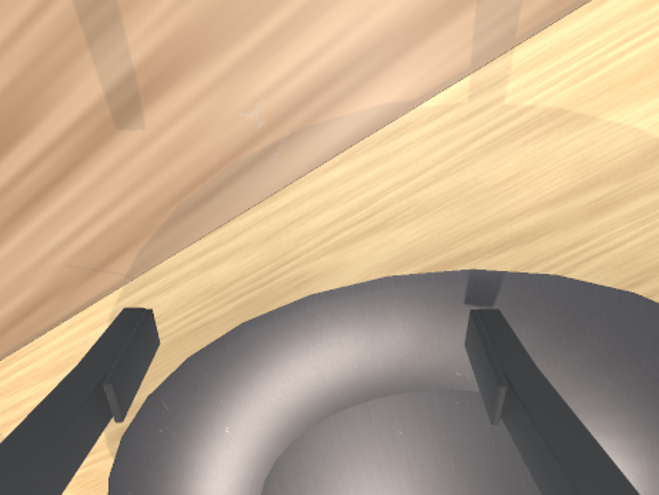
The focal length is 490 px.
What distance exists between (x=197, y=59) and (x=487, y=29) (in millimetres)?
56

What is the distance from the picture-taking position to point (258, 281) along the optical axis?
119mm

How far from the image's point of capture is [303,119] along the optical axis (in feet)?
0.335

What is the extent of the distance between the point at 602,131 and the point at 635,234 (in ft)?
0.085

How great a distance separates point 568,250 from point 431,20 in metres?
0.059

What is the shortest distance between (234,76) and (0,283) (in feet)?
0.264

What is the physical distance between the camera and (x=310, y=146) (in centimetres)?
10.4

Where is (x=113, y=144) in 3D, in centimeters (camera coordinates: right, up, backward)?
(-4.6, 2.2, -10.7)

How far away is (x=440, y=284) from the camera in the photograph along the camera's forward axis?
100 mm

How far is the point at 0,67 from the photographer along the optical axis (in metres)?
0.100

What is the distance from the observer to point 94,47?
98 millimetres

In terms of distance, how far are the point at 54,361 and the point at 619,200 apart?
145 millimetres

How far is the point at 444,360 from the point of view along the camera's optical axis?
115 millimetres

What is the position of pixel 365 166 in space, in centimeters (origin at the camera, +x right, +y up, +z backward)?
(0.8, 1.7, -10.5)

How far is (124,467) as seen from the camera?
0.130 m

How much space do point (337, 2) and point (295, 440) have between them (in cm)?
10.9

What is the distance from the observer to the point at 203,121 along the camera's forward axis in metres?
0.103

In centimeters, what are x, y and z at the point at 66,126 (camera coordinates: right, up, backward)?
(-5.6, 2.6, -10.5)
